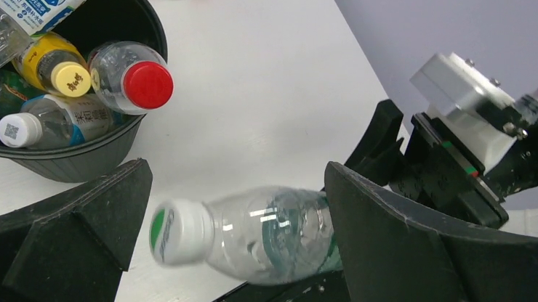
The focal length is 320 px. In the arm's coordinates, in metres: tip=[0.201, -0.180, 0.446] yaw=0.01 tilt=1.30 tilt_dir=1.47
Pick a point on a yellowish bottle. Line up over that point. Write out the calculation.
Yellowish bottle: at (50, 65)
Where the gripper would land: (154, 233)
Gap right in the picture: about -0.131 m
Gap up in the picture: about 0.120 m
Picture right, in the arm's axes = (cos(yaw), sin(yaw)) = (cos(0.01), sin(0.01)) = (1.000, 0.010)
Picture up, in the arm's axes = (-sin(yaw), cos(yaw)) = (-0.010, 1.000)
Move = gap right * picture right + gap up * picture up = -0.131 * (1.000, 0.010) + 0.120 * (-0.010, 1.000) = (-0.132, 0.119) m
New position = tip + move = (0.201, -0.180) + (-0.132, 0.119) = (0.069, -0.061) m
Distance to move = sqrt((-0.132)^2 + 0.119^2) = 0.178 m
Lined up before moving (within 0.02 m)? 0.178 >= 0.02, so no
